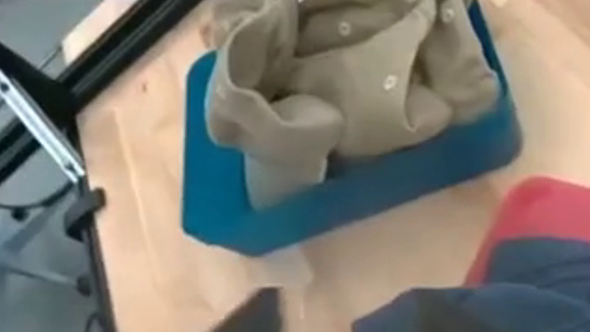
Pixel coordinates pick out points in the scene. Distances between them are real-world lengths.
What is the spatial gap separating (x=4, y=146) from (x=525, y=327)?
2.524 feet

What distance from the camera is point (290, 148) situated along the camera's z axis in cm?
36.1

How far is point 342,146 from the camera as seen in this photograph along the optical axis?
0.370m

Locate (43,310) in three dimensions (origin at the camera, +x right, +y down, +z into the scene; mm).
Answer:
(-876, 506, 2065)

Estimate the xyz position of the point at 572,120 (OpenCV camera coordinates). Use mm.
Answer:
(186, -30, 406)

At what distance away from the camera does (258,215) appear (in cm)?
43.1

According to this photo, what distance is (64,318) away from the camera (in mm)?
1989

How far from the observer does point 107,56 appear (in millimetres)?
780

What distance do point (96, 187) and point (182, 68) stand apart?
6.59 inches

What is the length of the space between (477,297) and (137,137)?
1.673 feet

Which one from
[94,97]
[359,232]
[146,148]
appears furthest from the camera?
[94,97]

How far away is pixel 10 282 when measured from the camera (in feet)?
7.422

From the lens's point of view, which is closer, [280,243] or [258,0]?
[258,0]

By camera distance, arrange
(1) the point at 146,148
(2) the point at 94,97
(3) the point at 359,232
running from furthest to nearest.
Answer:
1. (2) the point at 94,97
2. (1) the point at 146,148
3. (3) the point at 359,232

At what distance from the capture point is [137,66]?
2.479 ft

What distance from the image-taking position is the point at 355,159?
1.254ft

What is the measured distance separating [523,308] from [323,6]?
0.892ft

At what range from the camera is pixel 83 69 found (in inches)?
31.38

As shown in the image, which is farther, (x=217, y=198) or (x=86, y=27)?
(x=86, y=27)

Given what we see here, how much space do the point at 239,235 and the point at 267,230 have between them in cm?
2.3

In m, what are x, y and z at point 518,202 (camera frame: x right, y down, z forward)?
(0.122, 0.020, 0.329)

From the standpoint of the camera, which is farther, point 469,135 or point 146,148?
point 146,148

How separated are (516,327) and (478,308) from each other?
1.7cm
